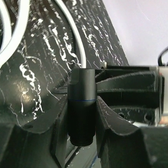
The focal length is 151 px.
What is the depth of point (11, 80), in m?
0.288
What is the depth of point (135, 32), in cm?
76.4
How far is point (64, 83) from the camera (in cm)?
39.3
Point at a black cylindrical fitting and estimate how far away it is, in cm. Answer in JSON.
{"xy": [82, 98], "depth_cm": 11.7}
